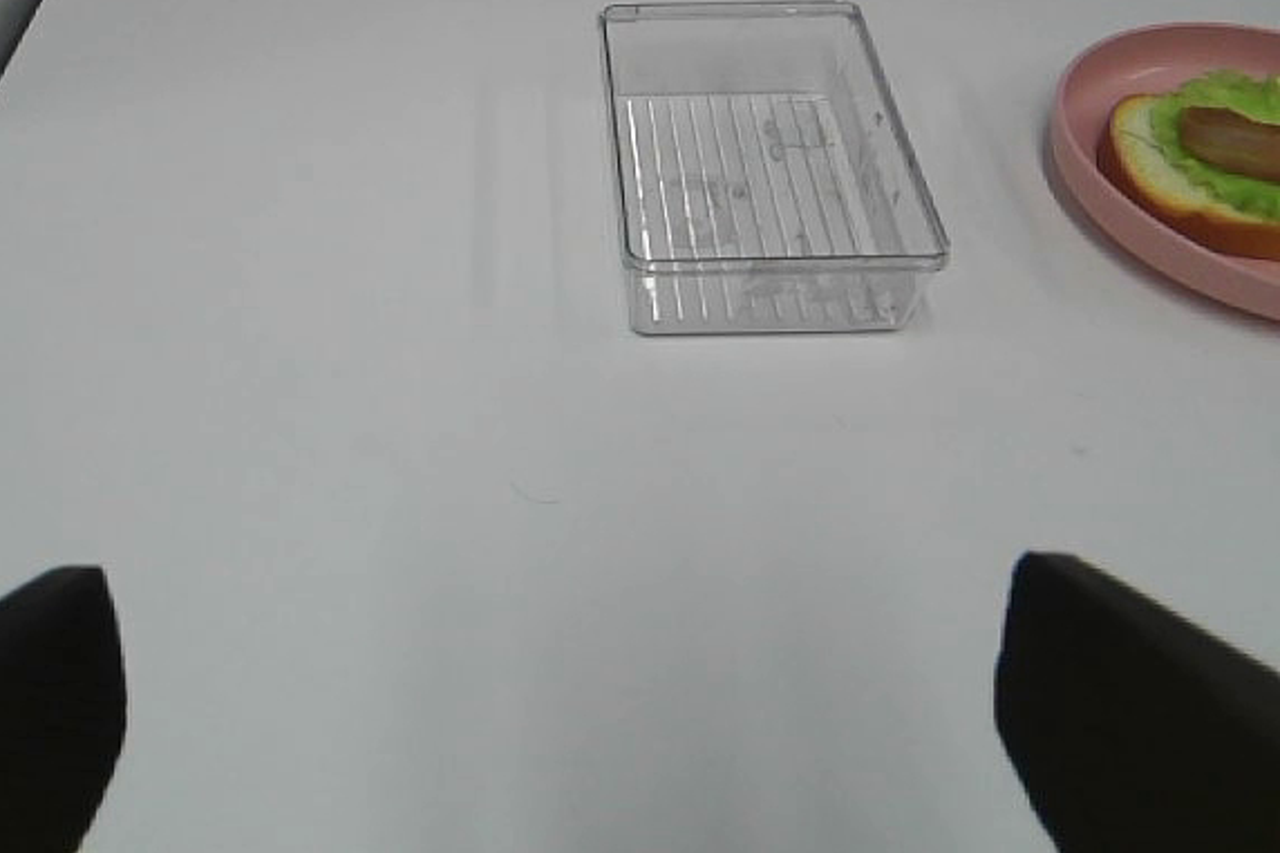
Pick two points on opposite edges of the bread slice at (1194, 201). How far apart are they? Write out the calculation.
Real span ≈ 9.1 cm
Opposite edges: (1112, 117), (1248, 256)
Span in pixels = √((1248 − 1112)² + (256 − 117)²) = 194 px
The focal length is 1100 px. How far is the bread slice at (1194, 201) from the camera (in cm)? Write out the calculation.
Depth = focal length × real span / span in pixels = 1100 × 9.1 / 194 = 51.6 cm
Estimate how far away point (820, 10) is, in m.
0.560
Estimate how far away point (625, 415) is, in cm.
45.0
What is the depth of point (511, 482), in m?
0.426
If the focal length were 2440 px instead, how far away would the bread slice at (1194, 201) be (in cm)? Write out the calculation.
Depth = focal length × real span / span in pixels = 2440 × 9.1 / 194 = 114.5 cm
